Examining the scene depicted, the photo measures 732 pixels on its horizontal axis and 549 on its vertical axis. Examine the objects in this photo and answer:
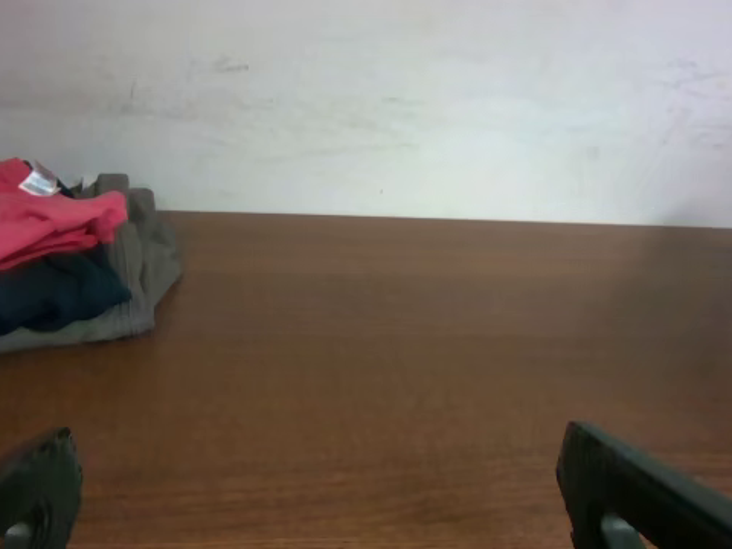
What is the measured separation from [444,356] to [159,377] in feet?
0.726

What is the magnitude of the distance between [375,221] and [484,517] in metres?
0.405

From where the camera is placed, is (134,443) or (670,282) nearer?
(134,443)

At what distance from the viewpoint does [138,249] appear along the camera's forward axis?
434 mm

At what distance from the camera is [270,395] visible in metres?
0.345

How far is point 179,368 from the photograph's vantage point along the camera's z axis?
35.6 cm

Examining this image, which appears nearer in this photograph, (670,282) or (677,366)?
(677,366)

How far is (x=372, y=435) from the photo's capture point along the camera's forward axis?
0.325 m

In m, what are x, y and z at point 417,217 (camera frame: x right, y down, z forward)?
(0.065, -0.075, 0.656)

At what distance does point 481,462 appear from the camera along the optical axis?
318 millimetres

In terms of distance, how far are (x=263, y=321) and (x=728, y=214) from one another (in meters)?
0.684

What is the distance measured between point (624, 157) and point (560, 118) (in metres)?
0.111

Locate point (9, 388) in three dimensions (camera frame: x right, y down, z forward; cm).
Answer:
(-24.3, 7.8, 31.6)

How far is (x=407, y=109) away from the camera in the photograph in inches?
23.04

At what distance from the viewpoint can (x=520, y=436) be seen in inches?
13.48

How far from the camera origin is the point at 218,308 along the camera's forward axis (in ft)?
1.403

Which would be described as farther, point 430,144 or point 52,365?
point 430,144
